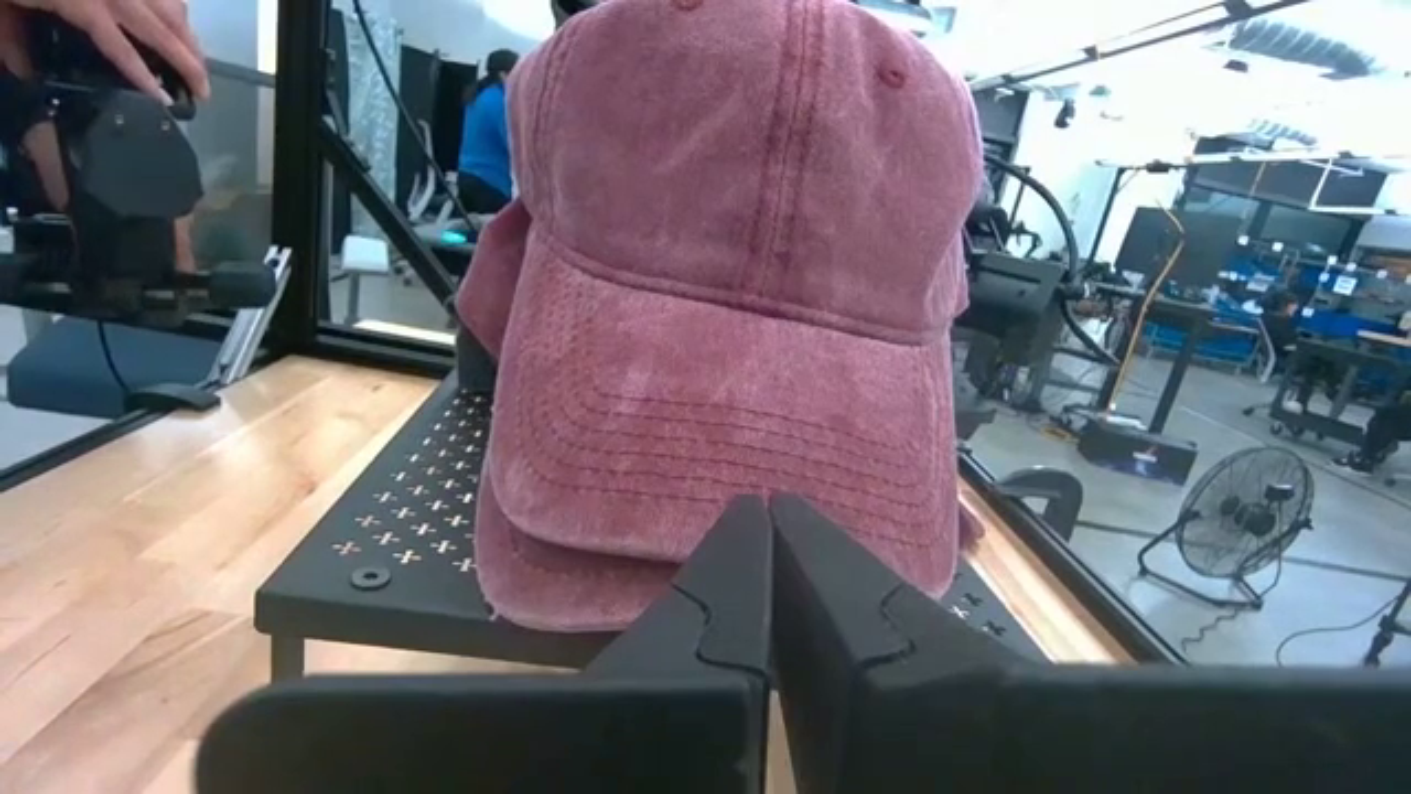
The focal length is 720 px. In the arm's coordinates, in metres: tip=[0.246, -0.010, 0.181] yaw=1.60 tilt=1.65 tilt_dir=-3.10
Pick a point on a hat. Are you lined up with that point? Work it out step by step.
Hat: at (713, 301)
Spot straight below the gripper: below the picture
Offset right in the picture ~ -0.012 m
Offset up in the picture ~ 0.081 m
Picture right, in the arm's axes = (cos(yaw), sin(yaw)) = (cos(1.60), sin(1.60)) = (-0.029, 1.000)
Picture up, in the arm's axes = (-sin(yaw), cos(yaw)) = (-1.000, -0.029)
Move = offset right * picture right + offset up * picture up = -0.012 * (-0.029, 1.000) + 0.081 * (-1.000, -0.029) = (-0.081, -0.014) m
Goal = tip + move = (0.246, -0.010) + (-0.081, -0.014) = (0.165, -0.024) m
Distance to move = sqrt((-0.081)**2 + (-0.014)**2) = 0.082 m
Lined up (within 0.02 m)? 0.082 >= 0.02, so no
